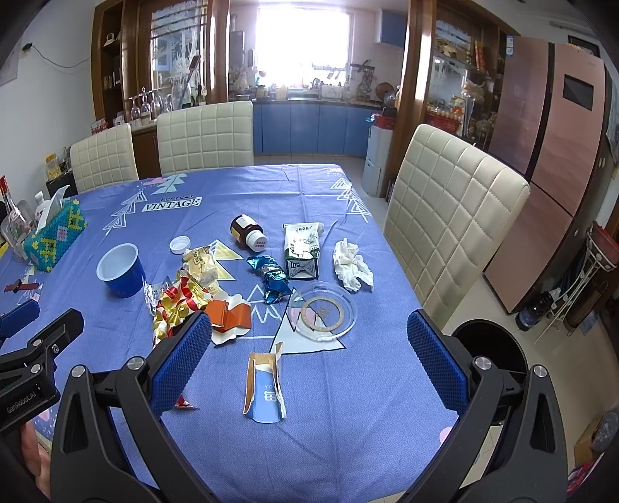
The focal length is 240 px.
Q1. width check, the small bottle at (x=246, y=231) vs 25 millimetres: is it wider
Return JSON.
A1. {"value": true}

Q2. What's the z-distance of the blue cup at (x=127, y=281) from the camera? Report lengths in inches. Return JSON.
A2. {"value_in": 11.2}

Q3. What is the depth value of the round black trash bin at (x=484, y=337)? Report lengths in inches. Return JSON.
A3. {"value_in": 14.8}

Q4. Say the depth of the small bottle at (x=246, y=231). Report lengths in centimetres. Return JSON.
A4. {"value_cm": 37.8}

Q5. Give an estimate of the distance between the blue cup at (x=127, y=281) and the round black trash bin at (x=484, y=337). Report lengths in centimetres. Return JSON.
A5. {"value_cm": 66.6}

